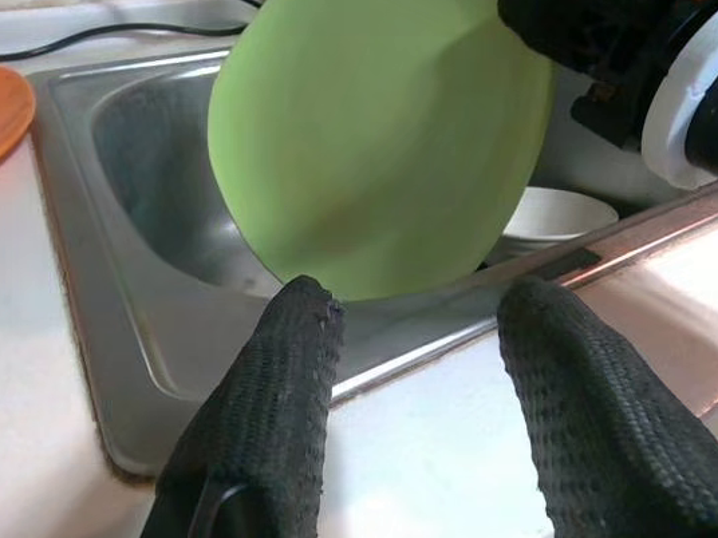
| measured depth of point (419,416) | 0.17 metres |
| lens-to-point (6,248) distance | 0.25 metres |
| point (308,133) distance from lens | 0.30 metres |
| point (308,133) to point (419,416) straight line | 0.18 metres |
